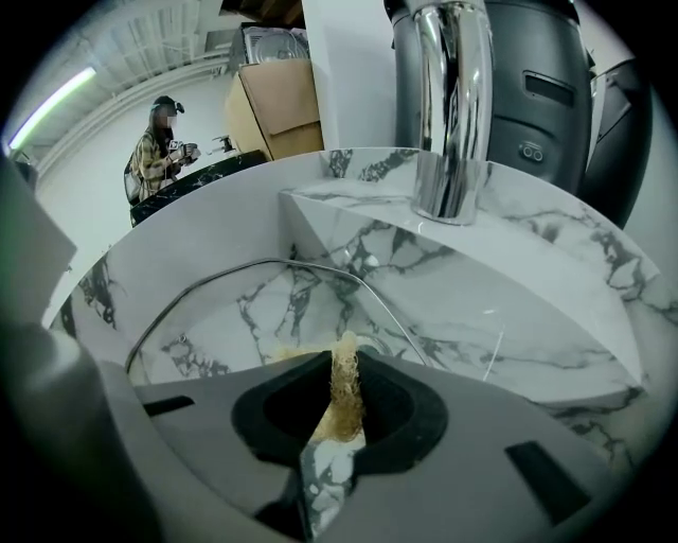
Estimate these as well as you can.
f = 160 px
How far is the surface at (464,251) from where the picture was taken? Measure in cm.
6.9
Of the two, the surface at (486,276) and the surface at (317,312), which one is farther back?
surface at (317,312)
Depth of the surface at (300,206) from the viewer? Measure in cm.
17.4
